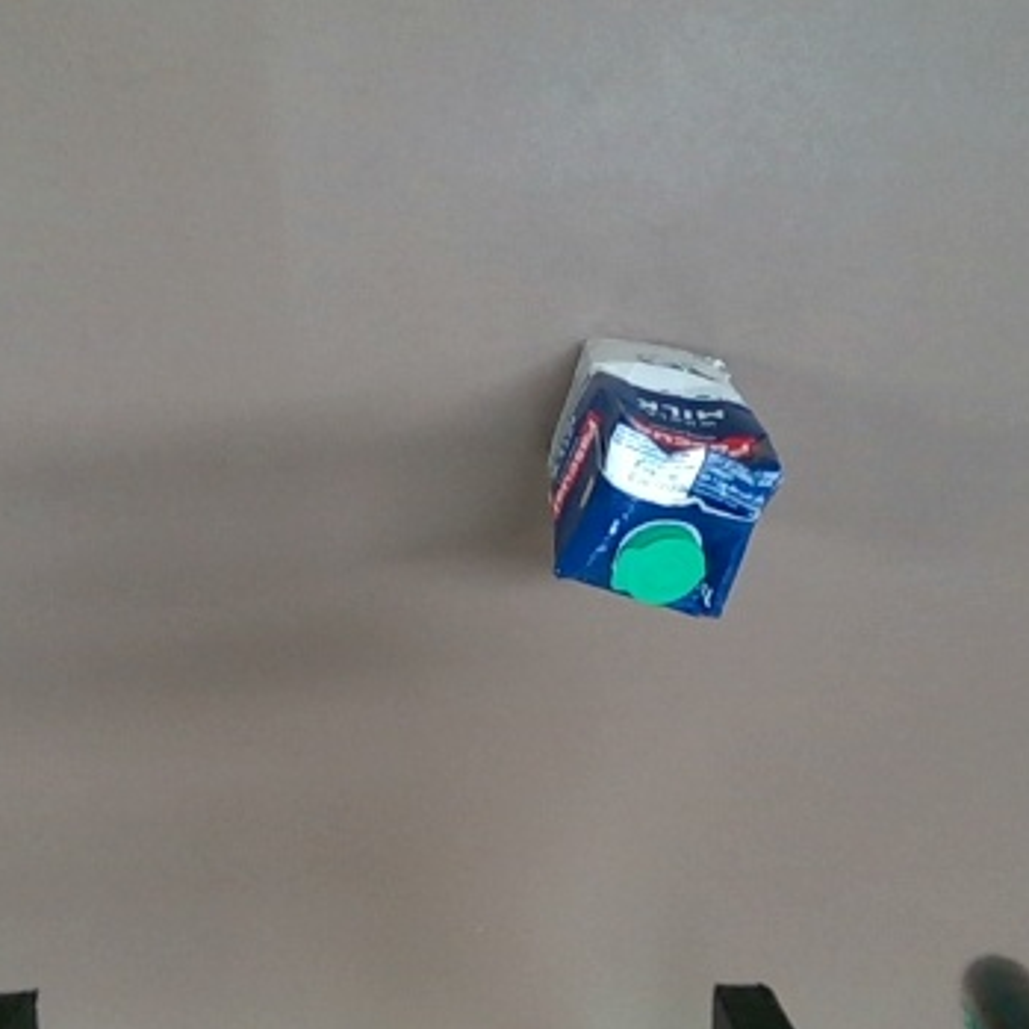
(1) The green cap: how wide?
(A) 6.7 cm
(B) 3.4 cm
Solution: B
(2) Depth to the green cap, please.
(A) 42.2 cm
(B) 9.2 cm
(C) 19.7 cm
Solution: A
